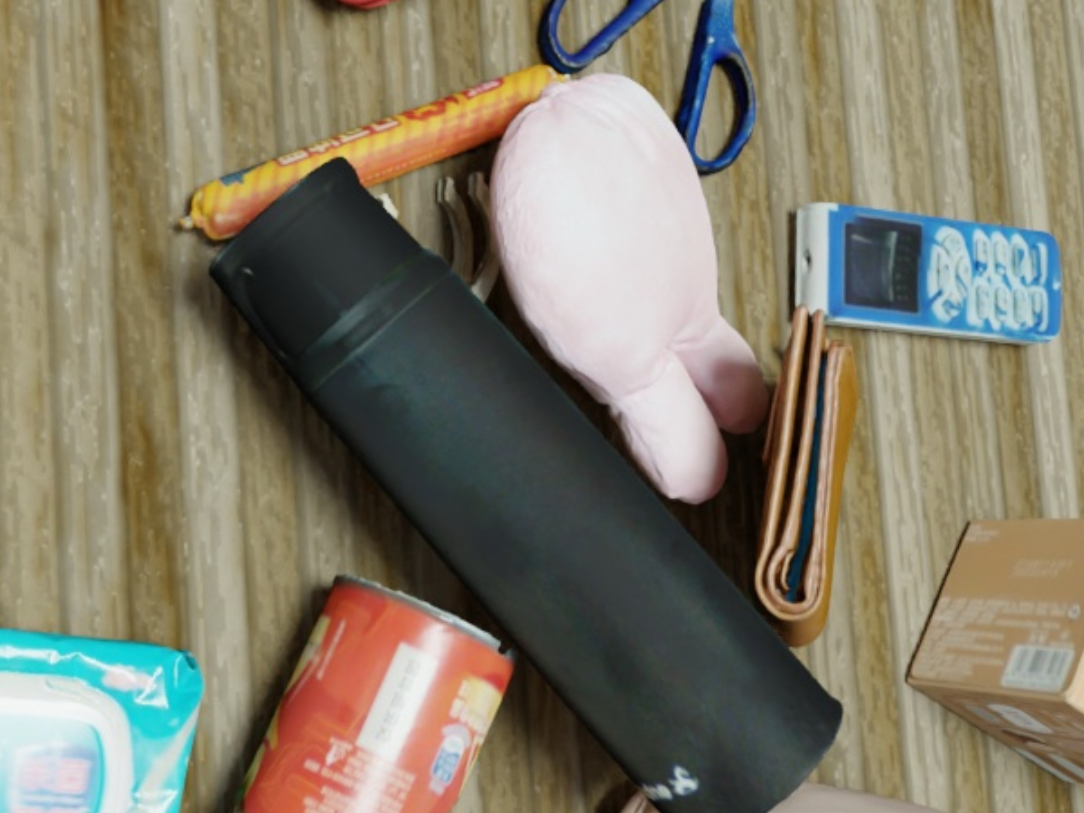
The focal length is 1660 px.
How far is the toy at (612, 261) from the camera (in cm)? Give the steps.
Edges: (555, 82), (694, 503)
Actual size ≈ 16.2 cm
Size in pixels = √((694 − 555)² + (503 − 82)²) = 443 px
Distance = focal length × actual size / size in pixels = 1660 × 16.2 / 443 = 60.7 cm
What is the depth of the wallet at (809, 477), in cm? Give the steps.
Edges: (824, 318), (781, 635)
Actual size ≈ 11.6 cm
Size in pixels = √((824 − 781)² + (635 − 318)²) = 320 px
Distance = focal length × actual size / size in pixels = 1660 × 11.6 / 320 = 60.2 cm
